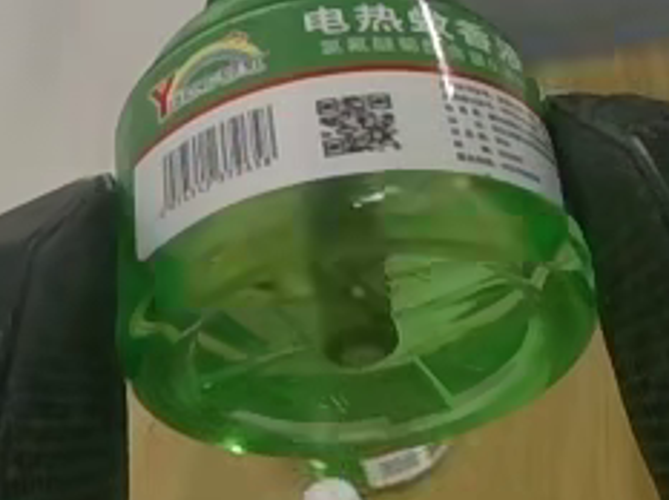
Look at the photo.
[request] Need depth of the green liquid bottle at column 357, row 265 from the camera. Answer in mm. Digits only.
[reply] 91
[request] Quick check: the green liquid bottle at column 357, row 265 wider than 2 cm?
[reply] Yes.
